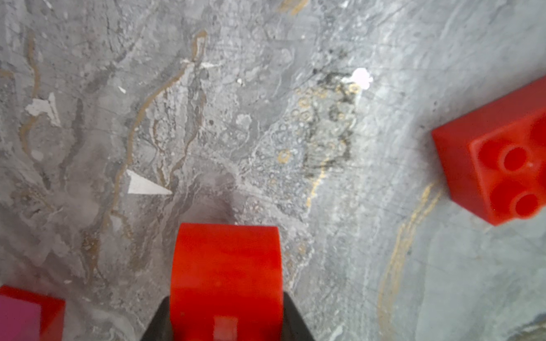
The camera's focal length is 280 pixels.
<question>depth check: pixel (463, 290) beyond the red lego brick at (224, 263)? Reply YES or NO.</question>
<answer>YES</answer>
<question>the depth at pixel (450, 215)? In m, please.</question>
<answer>0.130 m</answer>
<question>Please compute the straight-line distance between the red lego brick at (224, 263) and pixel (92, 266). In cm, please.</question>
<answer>7.9 cm</answer>
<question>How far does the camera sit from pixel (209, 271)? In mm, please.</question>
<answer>79 mm</answer>
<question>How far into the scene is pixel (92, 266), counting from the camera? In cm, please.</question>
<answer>11.7 cm</answer>
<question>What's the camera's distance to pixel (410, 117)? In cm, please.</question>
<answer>11.4 cm</answer>
